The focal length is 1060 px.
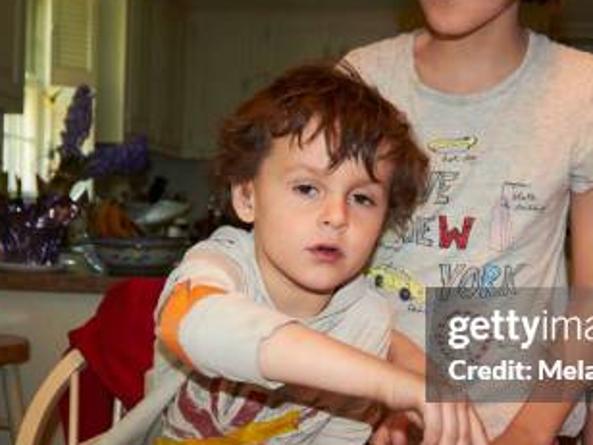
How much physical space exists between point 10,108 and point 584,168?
310cm

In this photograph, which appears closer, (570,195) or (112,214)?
(570,195)

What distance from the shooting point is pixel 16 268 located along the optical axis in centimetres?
314

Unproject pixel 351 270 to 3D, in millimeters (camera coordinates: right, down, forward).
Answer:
(58, 51, 1120)

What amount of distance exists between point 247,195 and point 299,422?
0.26 meters

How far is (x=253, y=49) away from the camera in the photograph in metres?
6.52

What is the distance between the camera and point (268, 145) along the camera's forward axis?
115 centimetres

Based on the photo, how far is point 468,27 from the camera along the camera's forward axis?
1.24 m

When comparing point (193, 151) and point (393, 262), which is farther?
point (193, 151)

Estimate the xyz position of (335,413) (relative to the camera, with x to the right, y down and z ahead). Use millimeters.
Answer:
(45, 216, 1203)

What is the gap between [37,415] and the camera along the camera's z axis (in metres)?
1.31

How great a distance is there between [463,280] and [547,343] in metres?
0.15

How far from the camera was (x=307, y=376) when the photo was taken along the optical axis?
2.74ft

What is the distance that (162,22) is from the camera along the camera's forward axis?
5974 millimetres

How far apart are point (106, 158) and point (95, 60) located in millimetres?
2356

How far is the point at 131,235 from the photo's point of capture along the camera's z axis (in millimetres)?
3217

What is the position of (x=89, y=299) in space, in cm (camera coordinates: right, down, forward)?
(-57, 21, 293)

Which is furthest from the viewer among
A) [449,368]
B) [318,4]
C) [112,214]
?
[318,4]

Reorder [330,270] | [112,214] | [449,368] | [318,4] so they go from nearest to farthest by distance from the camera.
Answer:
[330,270] → [449,368] → [112,214] → [318,4]

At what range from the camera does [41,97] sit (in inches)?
198

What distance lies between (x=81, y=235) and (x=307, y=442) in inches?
102

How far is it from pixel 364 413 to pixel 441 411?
44cm

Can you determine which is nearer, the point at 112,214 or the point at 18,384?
the point at 18,384
